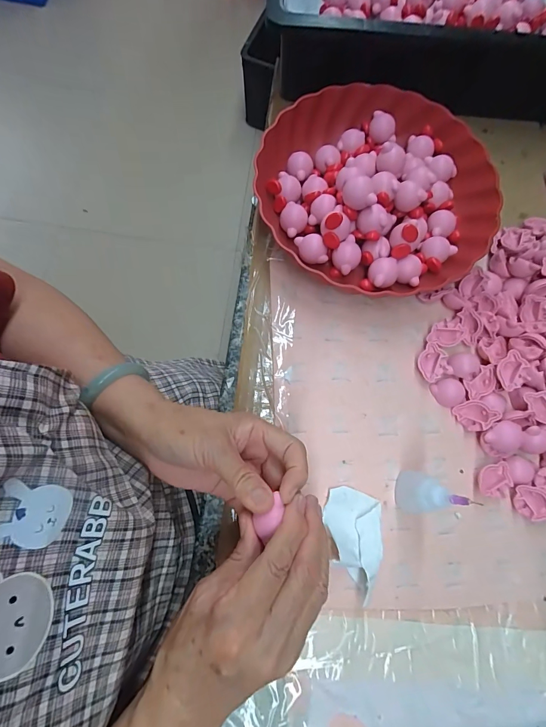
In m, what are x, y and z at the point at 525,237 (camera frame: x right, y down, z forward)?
(0.271, -0.135, 0.365)

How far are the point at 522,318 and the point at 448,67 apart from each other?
0.970 feet

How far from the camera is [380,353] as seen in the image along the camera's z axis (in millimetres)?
350

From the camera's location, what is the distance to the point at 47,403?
20.8cm

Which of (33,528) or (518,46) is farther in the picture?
(518,46)

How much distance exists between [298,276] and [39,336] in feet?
0.810

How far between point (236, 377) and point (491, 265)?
30.2cm

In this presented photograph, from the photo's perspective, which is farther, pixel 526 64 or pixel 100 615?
pixel 526 64

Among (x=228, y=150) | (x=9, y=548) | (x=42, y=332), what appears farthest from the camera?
(x=228, y=150)

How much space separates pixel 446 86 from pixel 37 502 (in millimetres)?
573

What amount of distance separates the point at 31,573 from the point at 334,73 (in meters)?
0.558

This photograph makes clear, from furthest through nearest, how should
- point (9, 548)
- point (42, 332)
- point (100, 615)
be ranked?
point (42, 332)
point (100, 615)
point (9, 548)

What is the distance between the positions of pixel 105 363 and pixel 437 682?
0.377 m

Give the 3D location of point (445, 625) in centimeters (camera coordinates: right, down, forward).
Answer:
(14.7, 22.2, 28.9)

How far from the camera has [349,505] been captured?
0.997 feet

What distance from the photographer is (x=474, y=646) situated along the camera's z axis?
0.283m

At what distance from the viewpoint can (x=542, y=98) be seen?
1.345 feet

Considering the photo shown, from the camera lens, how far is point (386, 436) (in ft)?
1.072

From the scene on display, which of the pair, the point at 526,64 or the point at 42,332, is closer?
the point at 42,332

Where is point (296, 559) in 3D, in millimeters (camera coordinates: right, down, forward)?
(14, 119, 207)

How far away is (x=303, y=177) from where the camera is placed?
373 millimetres

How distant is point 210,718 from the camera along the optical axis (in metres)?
0.196

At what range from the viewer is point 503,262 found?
0.364 m
